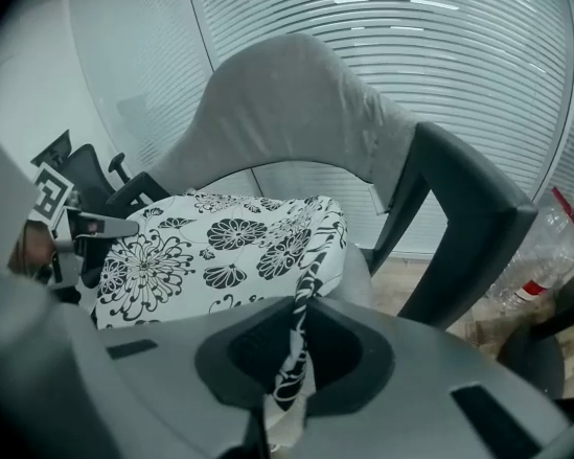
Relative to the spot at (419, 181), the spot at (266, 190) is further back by 0.504 m.
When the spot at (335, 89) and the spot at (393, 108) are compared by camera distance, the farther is the spot at (335, 89).
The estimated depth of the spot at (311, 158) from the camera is 0.300 m.
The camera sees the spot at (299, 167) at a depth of 0.491 m.
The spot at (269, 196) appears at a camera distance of 0.614 m.
